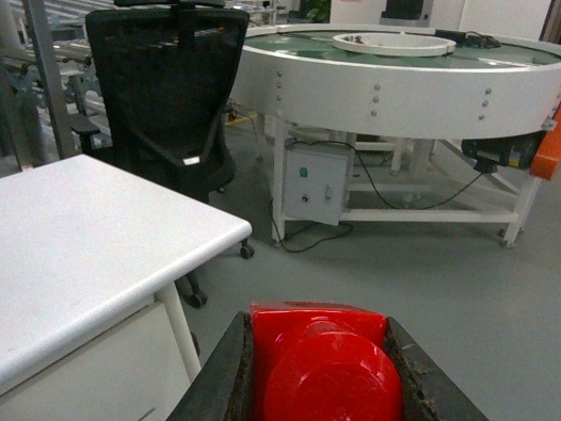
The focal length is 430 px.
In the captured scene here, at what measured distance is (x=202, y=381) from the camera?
7.1 centimetres

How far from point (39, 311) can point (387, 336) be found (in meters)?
0.50

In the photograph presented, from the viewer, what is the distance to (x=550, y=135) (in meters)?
1.74

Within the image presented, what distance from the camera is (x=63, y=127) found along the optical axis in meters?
1.19

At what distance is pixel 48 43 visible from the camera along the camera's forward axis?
1105 millimetres

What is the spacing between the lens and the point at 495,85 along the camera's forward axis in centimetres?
153.3

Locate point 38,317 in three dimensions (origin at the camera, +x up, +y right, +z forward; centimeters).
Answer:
(-12.0, -27.2, 46.8)

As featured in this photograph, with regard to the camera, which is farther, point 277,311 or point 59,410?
point 59,410

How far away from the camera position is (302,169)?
1.81 metres

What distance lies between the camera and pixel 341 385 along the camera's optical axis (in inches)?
2.88

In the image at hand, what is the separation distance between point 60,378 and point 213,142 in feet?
3.51

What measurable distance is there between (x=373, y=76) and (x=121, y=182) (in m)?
1.04

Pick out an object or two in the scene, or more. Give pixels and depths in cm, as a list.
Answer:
- red block (323,388): 7.3 cm

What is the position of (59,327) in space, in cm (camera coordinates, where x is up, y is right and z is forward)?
(-12.8, -24.2, 45.4)

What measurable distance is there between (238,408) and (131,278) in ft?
1.65

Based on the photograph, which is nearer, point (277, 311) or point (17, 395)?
point (277, 311)

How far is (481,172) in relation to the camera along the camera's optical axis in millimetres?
1967

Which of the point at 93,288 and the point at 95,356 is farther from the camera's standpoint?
the point at 95,356
